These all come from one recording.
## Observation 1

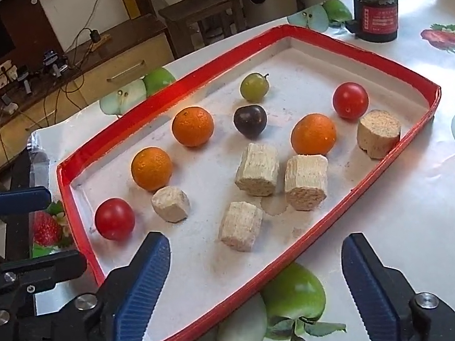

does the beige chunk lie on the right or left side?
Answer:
right
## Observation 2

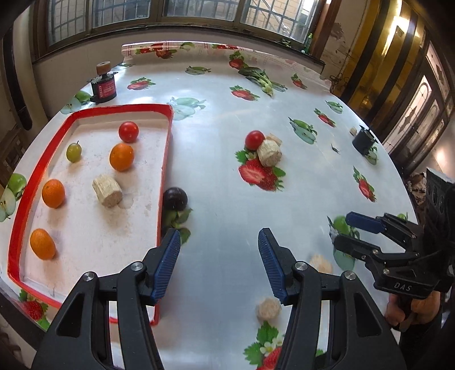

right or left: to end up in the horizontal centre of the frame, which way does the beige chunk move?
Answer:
right
